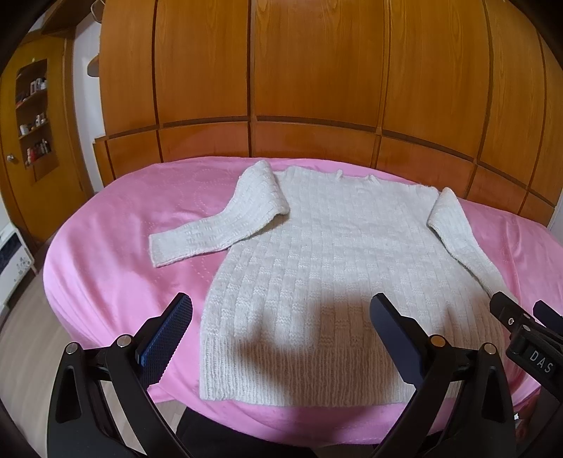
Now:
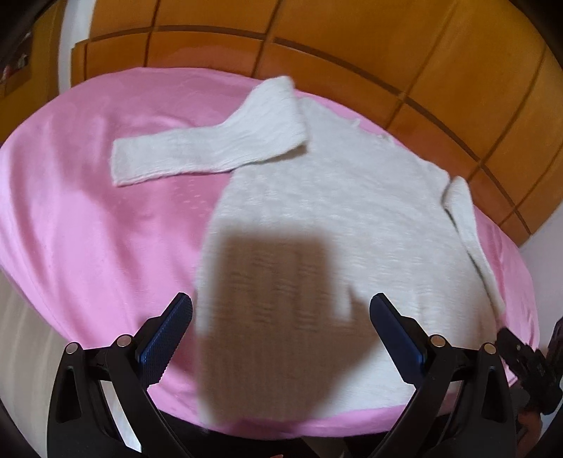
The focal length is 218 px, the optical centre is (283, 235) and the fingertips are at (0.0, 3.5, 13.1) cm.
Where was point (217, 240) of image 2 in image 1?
[214, 293]
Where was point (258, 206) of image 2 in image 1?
[242, 270]
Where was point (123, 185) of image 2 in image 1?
[159, 266]
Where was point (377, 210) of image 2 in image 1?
[346, 252]
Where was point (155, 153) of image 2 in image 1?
[177, 243]
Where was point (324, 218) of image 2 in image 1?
[292, 270]
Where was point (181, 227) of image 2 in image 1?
[196, 288]
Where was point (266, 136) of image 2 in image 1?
[251, 216]
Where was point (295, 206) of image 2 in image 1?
[270, 265]
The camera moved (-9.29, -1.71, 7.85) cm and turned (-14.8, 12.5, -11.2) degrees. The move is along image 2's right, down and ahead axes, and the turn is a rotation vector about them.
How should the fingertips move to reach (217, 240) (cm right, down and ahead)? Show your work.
Same point in image 1: (214, 293)
Lens distortion: too large to triangulate
Depth ~ 15.1 cm
Right of the camera = (x - centre x) * depth / focal length = (217 - 283) * 15.1 / 218 = -4.6 cm
Down from the camera = (y - centre y) * depth / focal length = (240 - 235) * 15.1 / 218 = 0.3 cm
From the fingertips = (right, down, depth) - fingertips = (-4.6, 0.3, 15.1) - (0.0, 3.5, 13.1) = (-4.6, -3.2, 2.0) cm
Would the fingertips close on that exact spot? no
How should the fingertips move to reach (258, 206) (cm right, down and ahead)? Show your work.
Same point in image 1: (242, 270)
Lens distortion: small
Corrected for the turn = (242, 270) rotated by (14.8, -12.5, 11.2) degrees = (189, 200)
Parallax in x = 189 - 258 = -69 px
Pixels from centre = 189 - 283 = -94 px
Depth = (focal length * move right - pixels from centre * move ahead) / parallax = (218 * (-9.29) - (-94) * 7.85) / (-69) = (-2025.22 - (-737.9)) / (-69) = -1287.32 / (-69) = 18.7 cm
Right of the camera = (x - centre x) * depth / focal length = (258 - 283) * 18.7 / 218 = -2.1 cm
Down from the camera = (y - centre y) * depth / focal length = (206 - 235) * 18.7 / 218 = -2.5 cm
From the fingertips = (right, down, depth) - fingertips = (-2.1, -2.5, 18.7) - (0.0, 3.5, 13.1) = (-2.1, -6.0, 5.6) cm
Would the fingertips close on that exact spot? no
